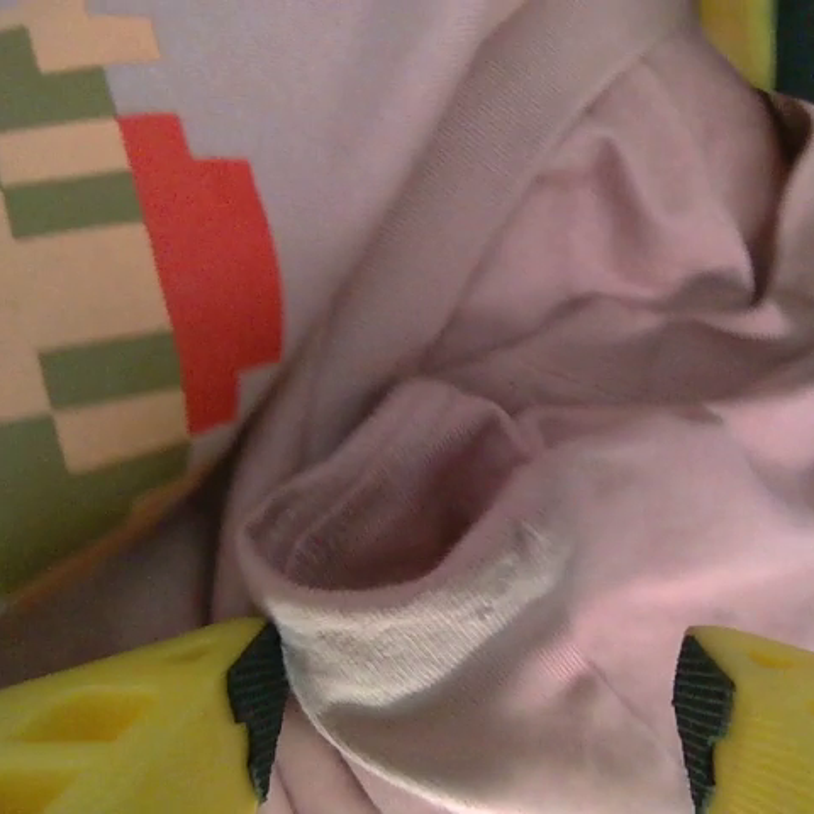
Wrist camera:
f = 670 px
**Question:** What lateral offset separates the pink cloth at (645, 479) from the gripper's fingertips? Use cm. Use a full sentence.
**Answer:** To be in line with the pink cloth at (645, 479), the fingertips should slide 2.9 cm right.

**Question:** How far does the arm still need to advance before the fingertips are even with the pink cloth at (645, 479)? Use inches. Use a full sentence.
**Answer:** Ignoring sideways offset, the pink cloth at (645, 479) is ahead of the fingertips along the approach axis by 1.3 in.

